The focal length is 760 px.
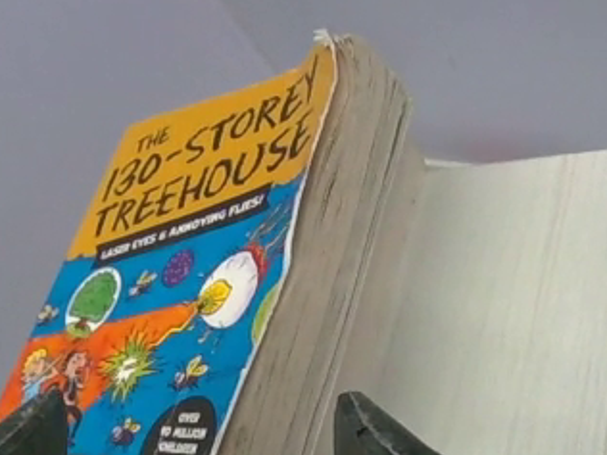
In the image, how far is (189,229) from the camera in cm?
25.4

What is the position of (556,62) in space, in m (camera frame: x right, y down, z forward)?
(0.182, -0.118, 0.581)

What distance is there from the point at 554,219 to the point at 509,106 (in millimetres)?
439

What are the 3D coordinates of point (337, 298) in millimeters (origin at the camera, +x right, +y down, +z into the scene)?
(10, 21, 222)

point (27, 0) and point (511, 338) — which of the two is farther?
point (27, 0)

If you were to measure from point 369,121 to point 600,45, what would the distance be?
36.1cm

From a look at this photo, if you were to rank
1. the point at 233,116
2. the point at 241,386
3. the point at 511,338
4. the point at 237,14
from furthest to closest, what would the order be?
the point at 237,14, the point at 233,116, the point at 511,338, the point at 241,386

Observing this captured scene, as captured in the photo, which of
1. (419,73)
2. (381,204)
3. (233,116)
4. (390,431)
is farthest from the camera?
(419,73)

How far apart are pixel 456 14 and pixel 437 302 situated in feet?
1.30

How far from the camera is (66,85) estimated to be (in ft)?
2.12

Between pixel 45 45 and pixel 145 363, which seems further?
pixel 45 45

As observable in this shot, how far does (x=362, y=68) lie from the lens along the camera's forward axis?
0.24 metres

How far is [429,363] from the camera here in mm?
233

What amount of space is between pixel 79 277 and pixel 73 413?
0.06m

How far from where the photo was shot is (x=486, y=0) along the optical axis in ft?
1.85

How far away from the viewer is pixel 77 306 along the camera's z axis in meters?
0.27

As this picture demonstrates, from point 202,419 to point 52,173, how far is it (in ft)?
1.64

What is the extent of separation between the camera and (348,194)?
0.23 metres

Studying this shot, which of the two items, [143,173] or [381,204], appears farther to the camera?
[143,173]

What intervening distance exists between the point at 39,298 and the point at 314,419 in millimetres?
502

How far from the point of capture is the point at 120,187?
0.30 m

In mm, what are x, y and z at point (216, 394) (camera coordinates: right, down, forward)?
(-24, 45, 198)

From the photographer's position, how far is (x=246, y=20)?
75.3 centimetres
